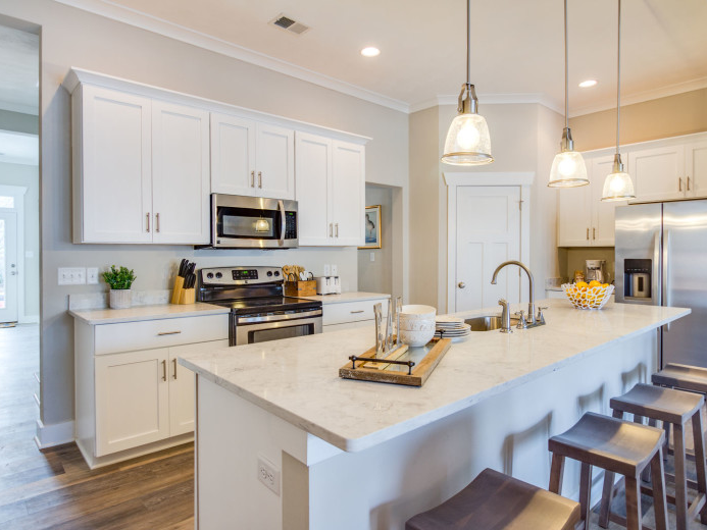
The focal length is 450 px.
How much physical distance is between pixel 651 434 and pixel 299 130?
120 inches

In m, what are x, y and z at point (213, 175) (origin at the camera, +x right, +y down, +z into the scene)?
(-0.99, -0.63, 3.20)

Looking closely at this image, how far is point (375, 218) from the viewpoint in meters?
5.45

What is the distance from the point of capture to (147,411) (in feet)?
8.69

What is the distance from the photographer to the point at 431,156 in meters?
4.76

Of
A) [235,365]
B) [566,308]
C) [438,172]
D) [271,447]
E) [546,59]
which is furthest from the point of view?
[438,172]

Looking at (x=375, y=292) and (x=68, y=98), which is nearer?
(x=68, y=98)

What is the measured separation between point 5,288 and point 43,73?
257 inches

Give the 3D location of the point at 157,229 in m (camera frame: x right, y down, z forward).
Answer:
(-1.29, -0.23, 2.97)

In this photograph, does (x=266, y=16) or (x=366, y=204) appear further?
(x=366, y=204)

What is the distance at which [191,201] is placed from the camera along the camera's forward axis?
311cm

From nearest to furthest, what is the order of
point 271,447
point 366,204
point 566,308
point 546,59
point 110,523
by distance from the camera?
point 271,447
point 110,523
point 566,308
point 546,59
point 366,204

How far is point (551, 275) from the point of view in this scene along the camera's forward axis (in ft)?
16.3

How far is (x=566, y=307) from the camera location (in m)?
2.88

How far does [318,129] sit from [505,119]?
2100 mm

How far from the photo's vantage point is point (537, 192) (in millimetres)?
4680

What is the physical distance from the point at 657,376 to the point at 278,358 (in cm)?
218

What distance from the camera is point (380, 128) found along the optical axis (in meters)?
4.75

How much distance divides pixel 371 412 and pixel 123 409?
6.99ft

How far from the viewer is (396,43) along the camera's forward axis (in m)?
3.55

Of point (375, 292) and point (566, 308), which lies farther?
point (375, 292)

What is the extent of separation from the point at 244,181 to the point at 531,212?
2949 millimetres

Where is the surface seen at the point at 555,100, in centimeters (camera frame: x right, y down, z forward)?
(213, -174, 481)
